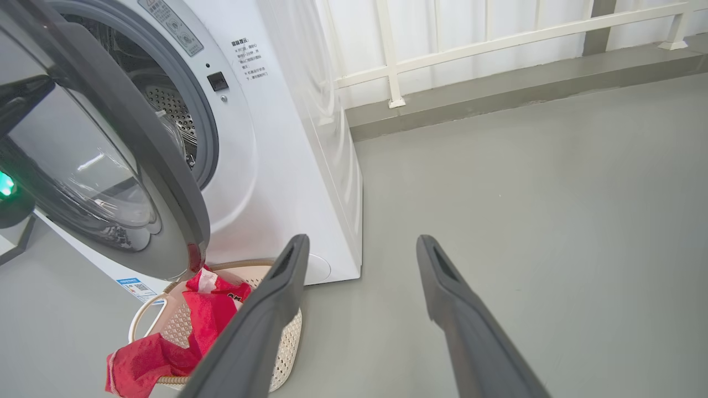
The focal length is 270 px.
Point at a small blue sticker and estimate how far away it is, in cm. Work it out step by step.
Position in the image: (133, 286)
Opposite edges: (125, 279), (150, 298)
Size in the image = sqrt((150 - 125)^2 + (298 - 279)^2) = 31 px
Actual size: about 8.0 cm
Distance = focal length * actual size / size in the image = 270 * 8.0 / 31 = 69.7 cm
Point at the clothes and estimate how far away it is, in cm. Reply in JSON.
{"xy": [204, 321], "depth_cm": 51.9}
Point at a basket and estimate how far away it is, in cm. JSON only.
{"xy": [173, 326], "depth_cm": 57.2}
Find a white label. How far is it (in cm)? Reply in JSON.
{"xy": [207, 281], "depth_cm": 58.9}
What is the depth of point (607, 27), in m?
1.152
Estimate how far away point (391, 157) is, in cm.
108.9
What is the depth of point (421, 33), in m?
1.188
